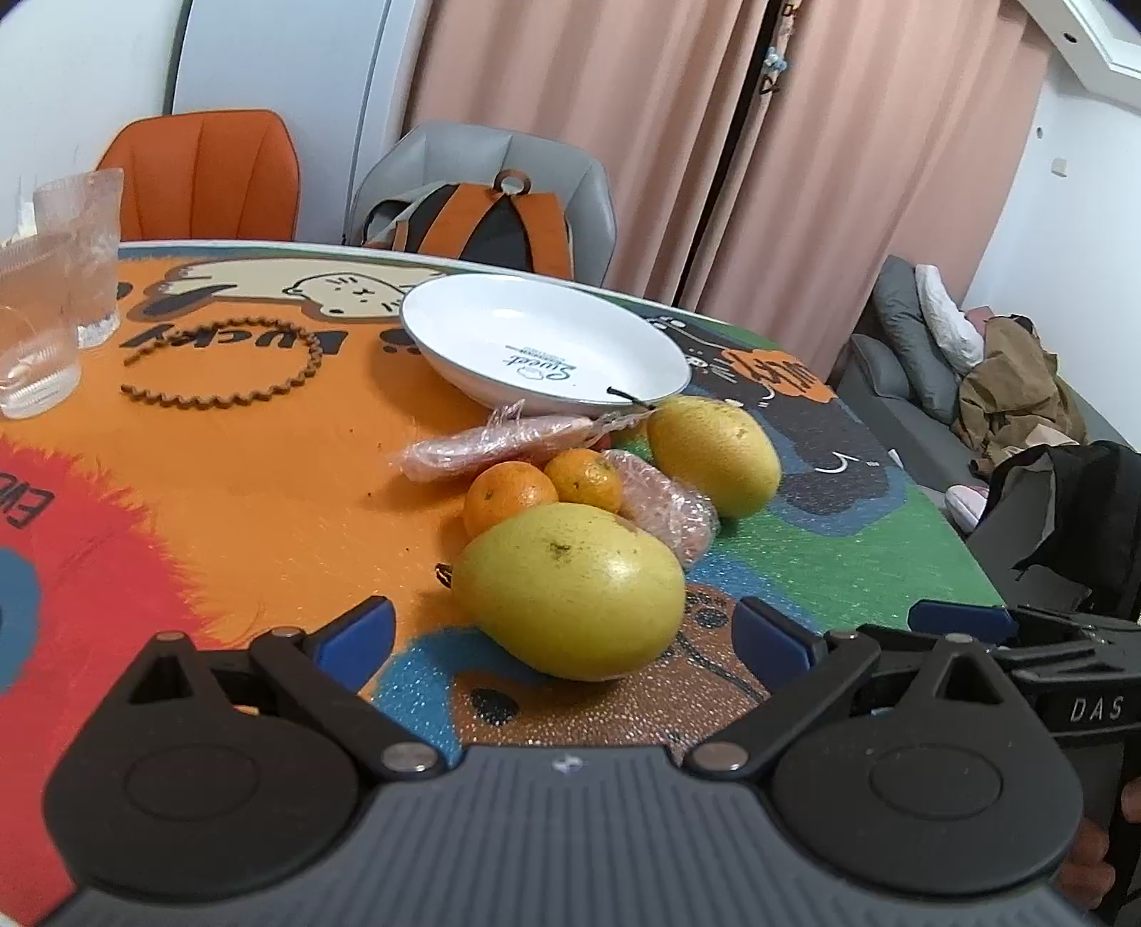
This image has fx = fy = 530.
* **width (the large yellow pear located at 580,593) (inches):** 3.0
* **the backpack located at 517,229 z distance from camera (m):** 0.798
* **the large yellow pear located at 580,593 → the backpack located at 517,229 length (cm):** 77.4
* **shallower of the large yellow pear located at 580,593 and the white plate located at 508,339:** large yellow pear
